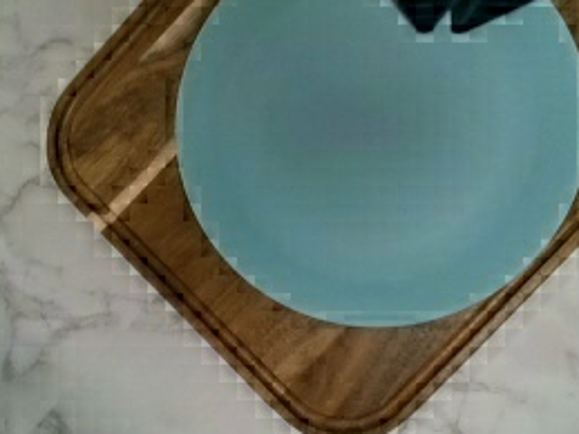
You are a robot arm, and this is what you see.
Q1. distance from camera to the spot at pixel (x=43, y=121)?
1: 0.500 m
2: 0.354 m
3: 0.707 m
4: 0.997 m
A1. 1: 0.500 m

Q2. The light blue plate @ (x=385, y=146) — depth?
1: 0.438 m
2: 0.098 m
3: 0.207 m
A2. 1: 0.438 m

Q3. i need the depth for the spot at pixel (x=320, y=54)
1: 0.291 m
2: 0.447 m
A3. 2: 0.447 m

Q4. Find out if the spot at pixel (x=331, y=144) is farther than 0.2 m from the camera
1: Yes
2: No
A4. 1: Yes

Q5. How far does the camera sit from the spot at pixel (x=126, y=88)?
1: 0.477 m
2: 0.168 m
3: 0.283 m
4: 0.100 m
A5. 1: 0.477 m

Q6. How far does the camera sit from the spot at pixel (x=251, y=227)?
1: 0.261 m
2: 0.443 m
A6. 2: 0.443 m

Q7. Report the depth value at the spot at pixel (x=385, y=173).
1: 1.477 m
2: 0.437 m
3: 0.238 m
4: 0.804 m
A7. 2: 0.437 m

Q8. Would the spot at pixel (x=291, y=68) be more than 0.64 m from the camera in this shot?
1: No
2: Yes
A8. 1: No

